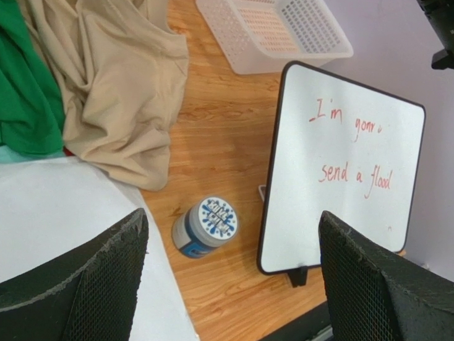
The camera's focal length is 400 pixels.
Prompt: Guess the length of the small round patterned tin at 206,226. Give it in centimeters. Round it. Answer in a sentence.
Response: Based on the photo, the length of the small round patterned tin at 206,226 is estimated at 9 centimeters.

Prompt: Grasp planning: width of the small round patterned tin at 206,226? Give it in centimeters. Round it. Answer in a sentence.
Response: For the small round patterned tin at 206,226, the width is 6 centimeters.

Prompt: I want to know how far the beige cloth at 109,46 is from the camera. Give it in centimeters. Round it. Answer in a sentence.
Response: Seen from the camera, the beige cloth at 109,46 lies at a depth of 52 centimeters.

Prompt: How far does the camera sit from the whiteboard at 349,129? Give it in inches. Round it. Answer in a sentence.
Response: The distance from the camera to the whiteboard at 349,129 is 25 inches.

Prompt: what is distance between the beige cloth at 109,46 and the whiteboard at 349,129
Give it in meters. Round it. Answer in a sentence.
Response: A string stretched from the beige cloth at 109,46 to the whiteboard at 349,129 would measure 0.38 meters.

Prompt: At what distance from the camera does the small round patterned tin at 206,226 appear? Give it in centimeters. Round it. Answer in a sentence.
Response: In camera coordinates, the small round patterned tin at 206,226 has a depth of 50 centimeters.

